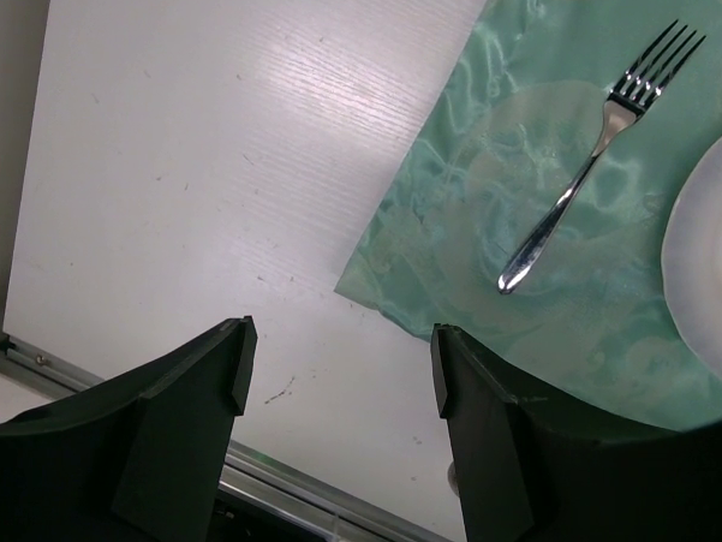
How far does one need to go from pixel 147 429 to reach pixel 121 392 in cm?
1.1

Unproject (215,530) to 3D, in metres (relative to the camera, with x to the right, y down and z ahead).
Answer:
(-0.130, 0.232, 0.413)

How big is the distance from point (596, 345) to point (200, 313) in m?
0.312

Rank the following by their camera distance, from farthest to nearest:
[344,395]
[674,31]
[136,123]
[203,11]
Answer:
[344,395]
[136,123]
[203,11]
[674,31]

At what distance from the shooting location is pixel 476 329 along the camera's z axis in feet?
1.151

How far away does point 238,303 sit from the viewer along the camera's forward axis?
1.269 feet

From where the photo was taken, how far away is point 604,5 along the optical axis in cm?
28.4

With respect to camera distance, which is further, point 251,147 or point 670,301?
point 251,147

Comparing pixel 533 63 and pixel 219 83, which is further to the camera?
pixel 219 83

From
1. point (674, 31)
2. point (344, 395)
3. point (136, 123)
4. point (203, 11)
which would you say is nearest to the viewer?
point (674, 31)

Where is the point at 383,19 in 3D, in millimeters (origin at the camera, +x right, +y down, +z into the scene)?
(15, -164, 310)

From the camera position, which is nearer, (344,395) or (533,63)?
(533,63)

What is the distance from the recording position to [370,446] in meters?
0.408

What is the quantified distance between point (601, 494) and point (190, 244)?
14.48 inches

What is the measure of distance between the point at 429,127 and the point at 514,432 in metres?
0.272

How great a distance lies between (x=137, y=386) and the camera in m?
0.091

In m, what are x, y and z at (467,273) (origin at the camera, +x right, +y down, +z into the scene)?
(0.077, 0.002, 0.343)

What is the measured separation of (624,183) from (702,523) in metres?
0.315

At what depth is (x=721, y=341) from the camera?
30.0 centimetres

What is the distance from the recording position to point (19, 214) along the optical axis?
0.396m

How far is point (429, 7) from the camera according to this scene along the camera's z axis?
30.3cm

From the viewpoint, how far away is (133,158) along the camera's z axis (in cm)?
36.5

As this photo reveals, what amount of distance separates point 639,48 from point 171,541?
34.2 centimetres
